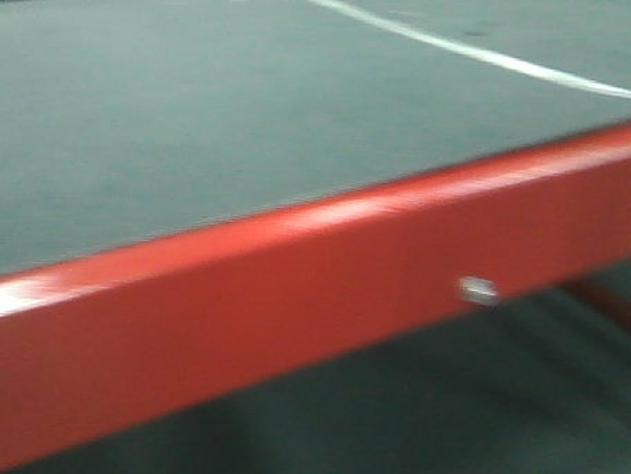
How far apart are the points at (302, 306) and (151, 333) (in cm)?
9.3
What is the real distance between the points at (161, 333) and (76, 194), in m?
0.131
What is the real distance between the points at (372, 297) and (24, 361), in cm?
21.0
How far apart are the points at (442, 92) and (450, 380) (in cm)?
93.2
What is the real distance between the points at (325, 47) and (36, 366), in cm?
59.0
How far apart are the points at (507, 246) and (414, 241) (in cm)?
8.4
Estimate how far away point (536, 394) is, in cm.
137.2
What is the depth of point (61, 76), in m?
0.748
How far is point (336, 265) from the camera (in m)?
0.408
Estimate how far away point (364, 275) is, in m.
0.420
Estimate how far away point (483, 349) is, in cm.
150.4
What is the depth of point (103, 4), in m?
1.169
